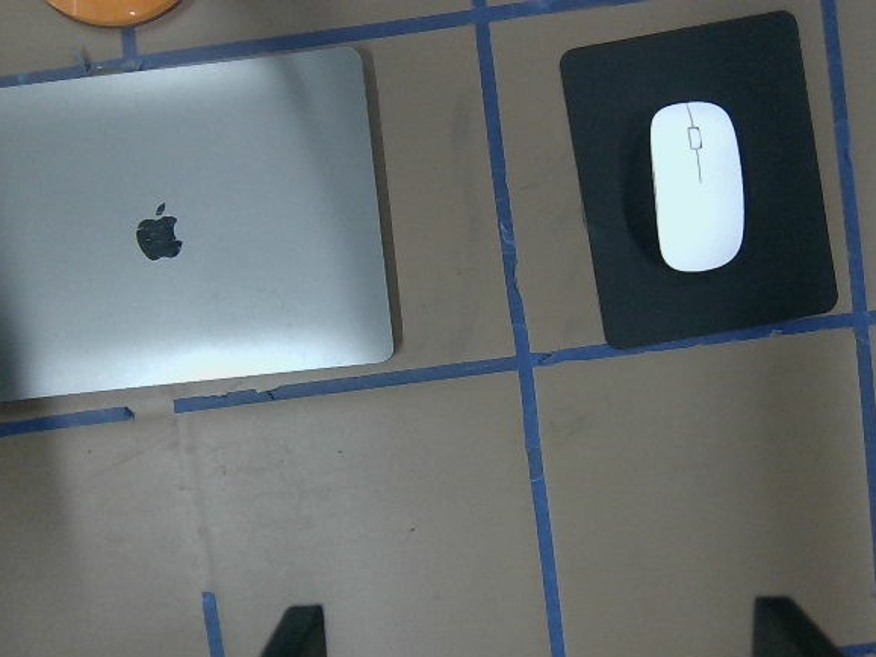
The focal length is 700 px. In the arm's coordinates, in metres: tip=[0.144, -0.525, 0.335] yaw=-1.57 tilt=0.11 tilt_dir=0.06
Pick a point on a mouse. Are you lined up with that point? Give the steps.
Mouse: pixel (696, 165)
Spot straight below the gripper: (505, 443)
Error right in the image ~ 0.128 m
Error up in the image ~ 0.184 m
Image right, in the arm's axes = (cos(yaw), sin(yaw)) = (cos(-1.57), sin(-1.57)) = (0.001, -1.000)
Image up, in the arm's axes = (-sin(yaw), cos(yaw)) = (1.000, 0.001)
Move = error right * image right + error up * image up = 0.128 * (0.001, -1.000) + 0.184 * (1.000, 0.001) = (0.184, -0.128) m
Target = tip + move = (0.144, -0.525) + (0.184, -0.128) = (0.328, -0.653) m
Length of the move = sqrt(0.184**2 + (-0.128)**2) = 0.224 m
Lined up (within 0.02 m)? 0.224 >= 0.02, so no
